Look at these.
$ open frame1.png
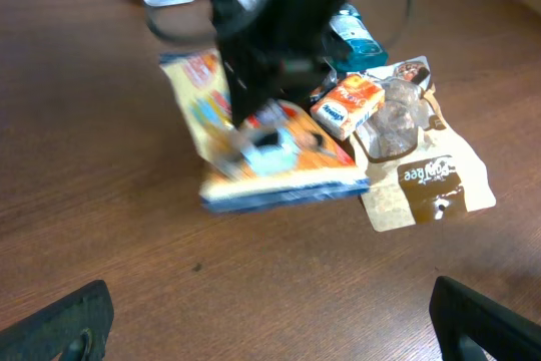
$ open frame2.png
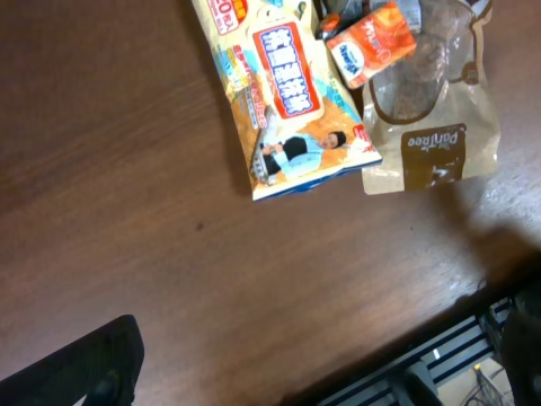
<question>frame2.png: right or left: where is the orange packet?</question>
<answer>right</answer>
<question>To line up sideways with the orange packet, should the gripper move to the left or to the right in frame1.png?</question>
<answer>right</answer>
